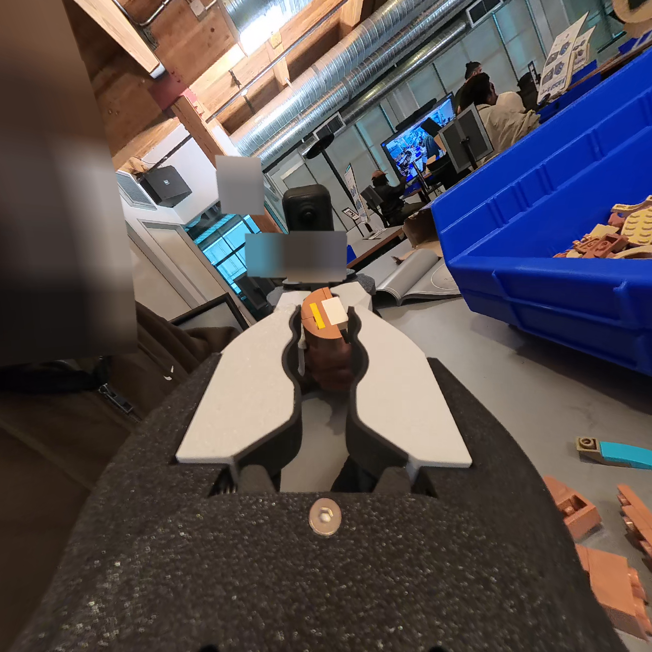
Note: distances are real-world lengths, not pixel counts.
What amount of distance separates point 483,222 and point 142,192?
465.6cm

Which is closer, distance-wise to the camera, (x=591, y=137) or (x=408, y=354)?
(x=408, y=354)

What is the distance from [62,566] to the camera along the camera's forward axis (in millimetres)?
46

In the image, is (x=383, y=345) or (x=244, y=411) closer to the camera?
(x=244, y=411)

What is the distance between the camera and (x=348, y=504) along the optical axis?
5.2 centimetres

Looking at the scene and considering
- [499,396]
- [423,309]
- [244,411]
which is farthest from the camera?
[423,309]

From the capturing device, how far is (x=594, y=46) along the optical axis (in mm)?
4208

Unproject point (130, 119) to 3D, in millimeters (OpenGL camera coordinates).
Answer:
(-1982, 2092, -2770)

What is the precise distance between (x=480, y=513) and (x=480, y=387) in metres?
0.18

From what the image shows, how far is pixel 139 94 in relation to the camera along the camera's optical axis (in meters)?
2.69

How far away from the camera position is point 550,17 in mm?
4663

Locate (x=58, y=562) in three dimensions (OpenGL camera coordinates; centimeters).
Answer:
(-15.1, -13.4, -15.4)

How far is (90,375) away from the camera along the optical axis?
238mm

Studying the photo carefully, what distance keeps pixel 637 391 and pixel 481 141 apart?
2102 millimetres

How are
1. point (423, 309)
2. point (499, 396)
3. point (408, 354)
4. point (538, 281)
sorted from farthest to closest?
point (423, 309), point (499, 396), point (538, 281), point (408, 354)

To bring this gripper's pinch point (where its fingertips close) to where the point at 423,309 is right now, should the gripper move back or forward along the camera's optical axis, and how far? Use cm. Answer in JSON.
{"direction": "forward", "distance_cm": 23.9}

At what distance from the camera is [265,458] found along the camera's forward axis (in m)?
0.07

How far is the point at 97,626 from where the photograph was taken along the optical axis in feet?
0.12

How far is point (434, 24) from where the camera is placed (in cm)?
442.1

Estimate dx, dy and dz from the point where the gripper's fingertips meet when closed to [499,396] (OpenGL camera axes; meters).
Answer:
(0.123, -0.059, -0.049)

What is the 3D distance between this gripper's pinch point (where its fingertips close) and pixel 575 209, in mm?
247

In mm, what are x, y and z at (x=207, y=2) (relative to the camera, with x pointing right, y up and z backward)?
(-1072, 2931, -2479)

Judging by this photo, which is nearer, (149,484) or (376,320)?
(149,484)

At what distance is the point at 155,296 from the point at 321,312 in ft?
10.83

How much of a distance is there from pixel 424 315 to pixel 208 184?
4.77 m

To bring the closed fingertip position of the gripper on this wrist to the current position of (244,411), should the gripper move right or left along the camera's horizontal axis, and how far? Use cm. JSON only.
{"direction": "left", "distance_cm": 2.1}

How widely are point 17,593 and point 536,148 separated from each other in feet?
1.44
